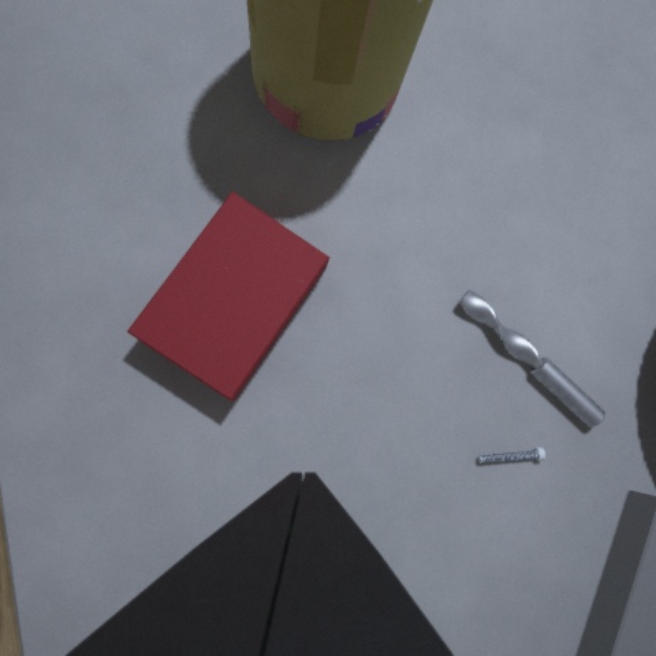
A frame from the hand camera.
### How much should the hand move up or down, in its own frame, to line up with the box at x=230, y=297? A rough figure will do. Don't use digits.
Up by four centimetres

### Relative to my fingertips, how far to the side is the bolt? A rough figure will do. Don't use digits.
Right by nine centimetres

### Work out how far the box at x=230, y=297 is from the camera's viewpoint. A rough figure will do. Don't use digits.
Twenty-four centimetres

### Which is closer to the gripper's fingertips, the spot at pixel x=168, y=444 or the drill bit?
The spot at pixel x=168, y=444

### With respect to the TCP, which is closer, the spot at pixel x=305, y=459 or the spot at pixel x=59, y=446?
The spot at pixel x=305, y=459

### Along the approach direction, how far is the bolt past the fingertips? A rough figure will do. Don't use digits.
Twelve centimetres

